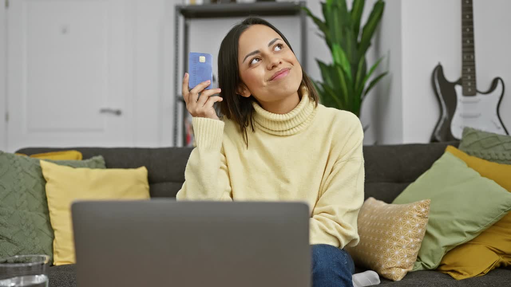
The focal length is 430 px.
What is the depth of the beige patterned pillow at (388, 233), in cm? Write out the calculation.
Edges: (422, 199), (397, 280)
Actual size ≈ 28.2 cm
Size in pixels = sqrt((422 - 397)^2 + (280 - 199)^2) = 85 px
Depth = focal length * actual size / size in pixels = 430 * 28.2 / 85 = 142.7 cm
